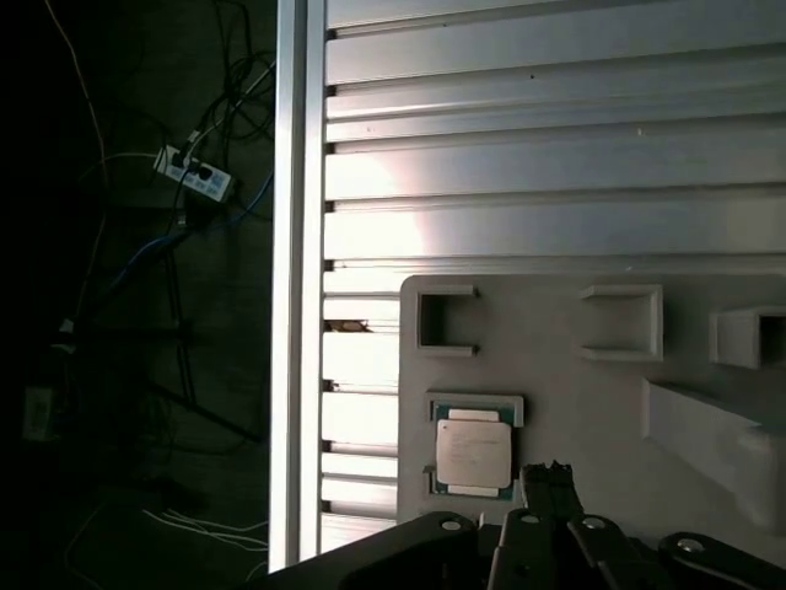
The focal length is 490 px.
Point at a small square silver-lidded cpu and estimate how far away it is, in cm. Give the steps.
Position in the image: (473, 449)
Edge pixels: (436, 452), (512, 456)
Size in pixels = sqrt((512 - 436)^2 + (456 - 452)^2) = 76 px
Physical size: about 4.2 cm
Distance from the camera = focal length * physical size / size in pixels = 490 * 4.2 / 76 = 27.1 cm
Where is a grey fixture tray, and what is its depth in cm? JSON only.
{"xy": [580, 347], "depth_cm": 27.5}
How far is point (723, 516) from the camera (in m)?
0.254
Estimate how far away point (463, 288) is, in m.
0.255
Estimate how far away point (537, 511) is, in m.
0.114
